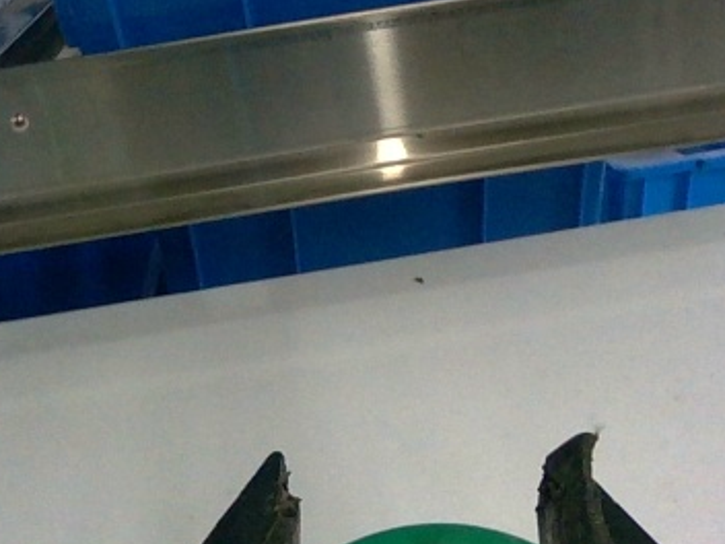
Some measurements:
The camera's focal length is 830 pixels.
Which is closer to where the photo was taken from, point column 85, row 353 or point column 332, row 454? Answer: point column 332, row 454
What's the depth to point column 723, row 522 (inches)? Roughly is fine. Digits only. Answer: 15
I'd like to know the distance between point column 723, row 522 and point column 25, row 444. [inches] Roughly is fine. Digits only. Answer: 14
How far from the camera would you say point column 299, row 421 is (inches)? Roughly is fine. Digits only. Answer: 17
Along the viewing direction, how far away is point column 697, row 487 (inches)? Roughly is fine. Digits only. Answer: 15
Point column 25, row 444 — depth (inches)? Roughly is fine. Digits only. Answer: 18
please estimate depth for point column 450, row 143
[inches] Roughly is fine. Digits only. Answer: 18
